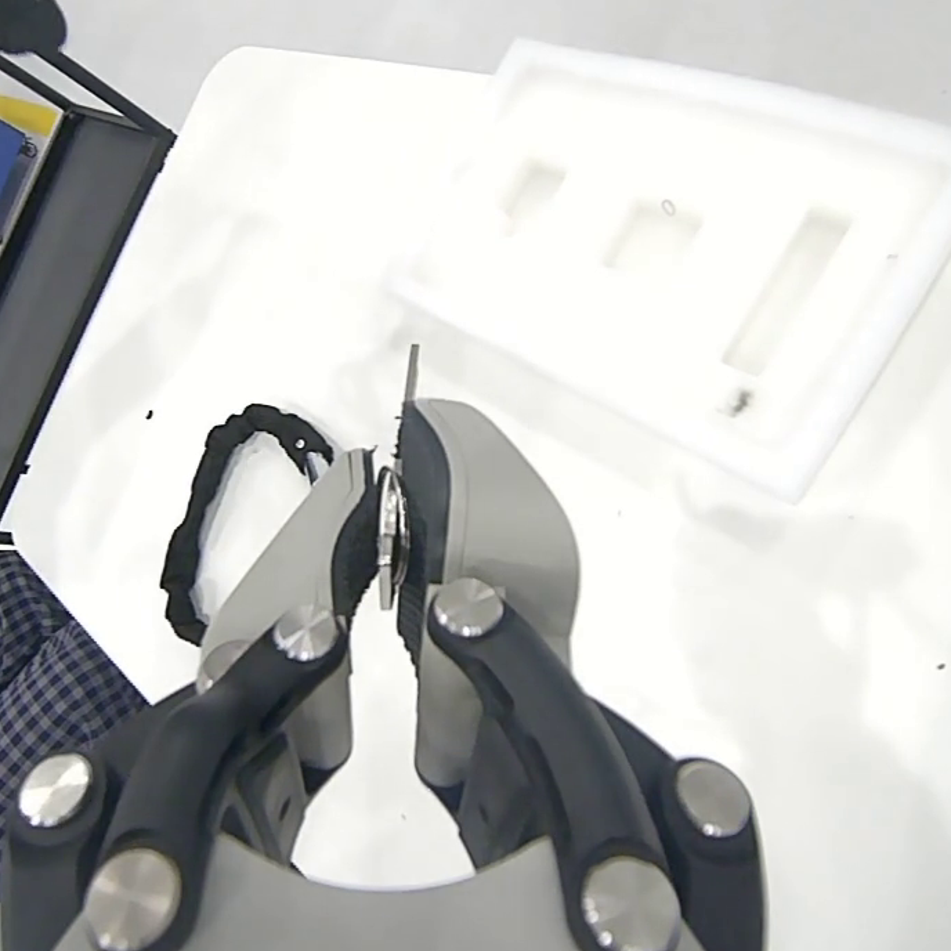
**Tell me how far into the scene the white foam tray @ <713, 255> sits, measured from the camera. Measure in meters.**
0.383 m.

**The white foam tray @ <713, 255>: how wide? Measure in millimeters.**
211 mm.

